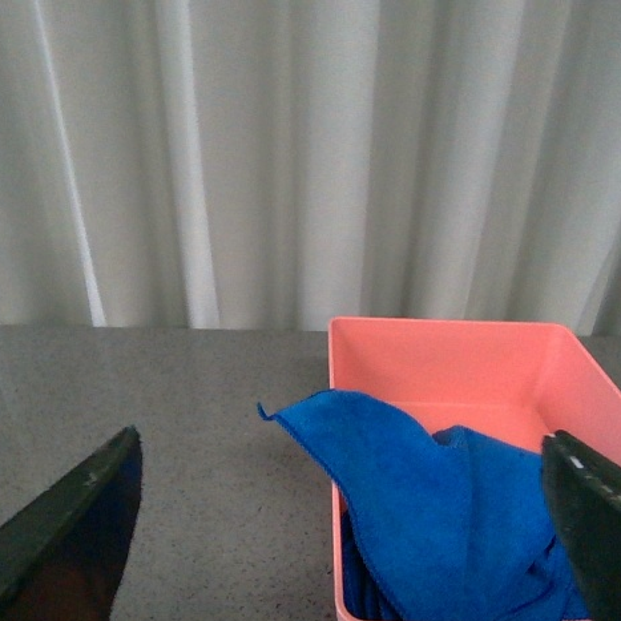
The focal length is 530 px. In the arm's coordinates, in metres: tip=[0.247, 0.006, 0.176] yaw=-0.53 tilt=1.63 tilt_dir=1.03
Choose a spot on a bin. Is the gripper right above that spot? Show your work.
Bin: at (608, 384)
Spot straight below the gripper: below the picture
Error right in the picture ≈ 0.259 m
Error up in the picture ≈ 0.293 m
Picture right, in the arm's axes = (cos(yaw), sin(yaw)) = (cos(-0.53), sin(-0.53)) = (0.863, -0.506)
Picture up, in the arm's axes = (-sin(yaw), cos(yaw)) = (0.506, 0.863)
Move = error right * picture right + error up * picture up = 0.259 * (0.863, -0.506) + 0.293 * (0.506, 0.863) = (0.372, 0.122) m
Target = tip + move = (0.247, 0.006) + (0.372, 0.122) = (0.619, 0.128) m
Distance to move = sqrt(0.372^2 + 0.122^2) = 0.391 m
Lined up (within 0.02 m)? 0.391 >= 0.02, so no
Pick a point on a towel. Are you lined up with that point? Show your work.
Towel: at (447, 512)
Spot straight below the gripper: below the picture
Error right in the picture ≈ 0.100 m
Error up in the picture ≈ 0.192 m
Picture right, in the arm's axes = (cos(yaw), sin(yaw)) = (cos(-0.53), sin(-0.53)) = (0.863, -0.506)
Picture up, in the arm's axes = (-sin(yaw), cos(yaw)) = (0.506, 0.863)
Move = error right * picture right + error up * picture up = 0.100 * (0.863, -0.506) + 0.192 * (0.506, 0.863) = (0.183, 0.115) m
Target = tip + move = (0.247, 0.006) + (0.183, 0.115) = (0.430, 0.121) m
Distance to move = sqrt(0.183^2 + 0.115^2) = 0.216 m
Lined up (within 0.02 m)? 0.216 >= 0.02, so no
